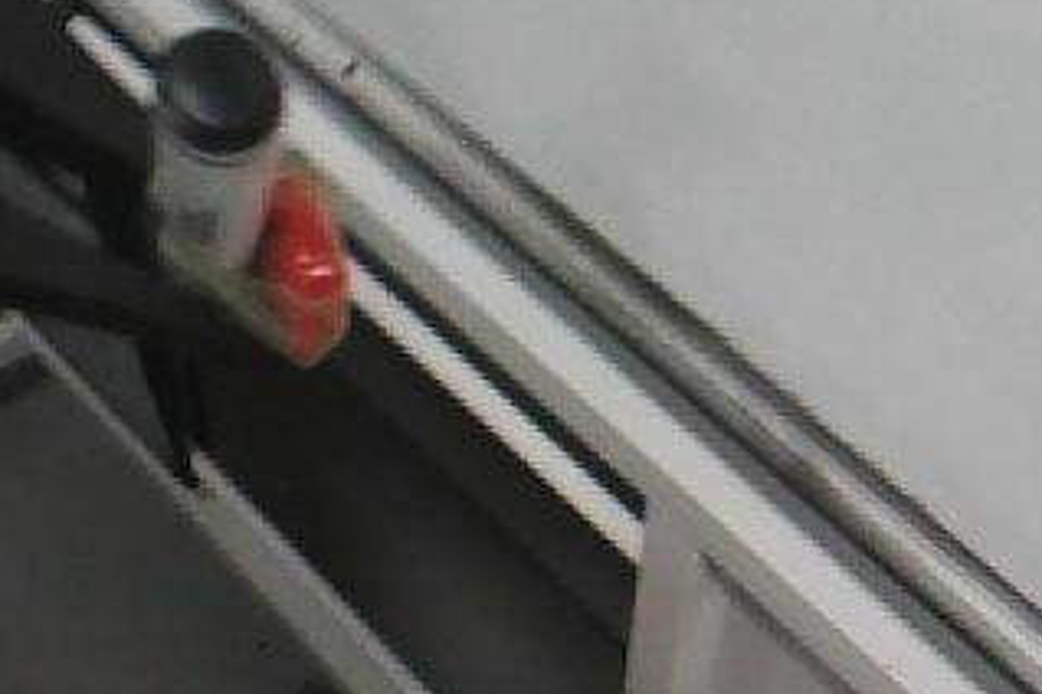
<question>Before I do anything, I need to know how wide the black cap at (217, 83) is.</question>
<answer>Close to 1.5 centimetres.</answer>
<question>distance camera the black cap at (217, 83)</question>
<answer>About 21.2 centimetres.</answer>
